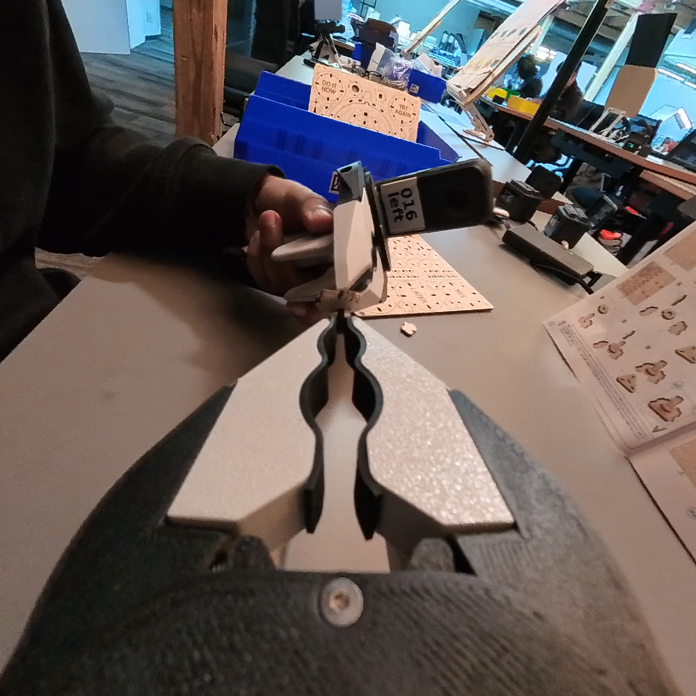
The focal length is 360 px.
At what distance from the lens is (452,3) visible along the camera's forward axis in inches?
76.60

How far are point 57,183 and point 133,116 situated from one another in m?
3.080

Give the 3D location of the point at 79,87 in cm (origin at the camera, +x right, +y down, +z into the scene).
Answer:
(-20.8, -20.1, 27.9)

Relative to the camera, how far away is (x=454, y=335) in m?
0.358

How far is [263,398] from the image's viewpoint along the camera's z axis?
0.091 meters

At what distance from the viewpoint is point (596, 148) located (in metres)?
2.456

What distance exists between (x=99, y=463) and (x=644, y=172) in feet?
8.327

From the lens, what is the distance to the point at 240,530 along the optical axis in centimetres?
6.3

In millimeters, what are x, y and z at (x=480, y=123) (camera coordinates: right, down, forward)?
(435, -747, 1223)

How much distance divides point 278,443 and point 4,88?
292 millimetres

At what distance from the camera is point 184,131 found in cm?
173.6

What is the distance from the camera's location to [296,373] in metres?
0.100

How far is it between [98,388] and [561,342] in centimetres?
42.0

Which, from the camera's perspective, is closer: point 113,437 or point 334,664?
point 334,664

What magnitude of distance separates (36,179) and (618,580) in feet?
1.155

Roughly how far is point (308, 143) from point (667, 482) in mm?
495

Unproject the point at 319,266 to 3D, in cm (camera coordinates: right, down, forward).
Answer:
(-2.1, -5.8, 25.8)

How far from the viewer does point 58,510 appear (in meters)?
0.163

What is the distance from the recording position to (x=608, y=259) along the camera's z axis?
699mm
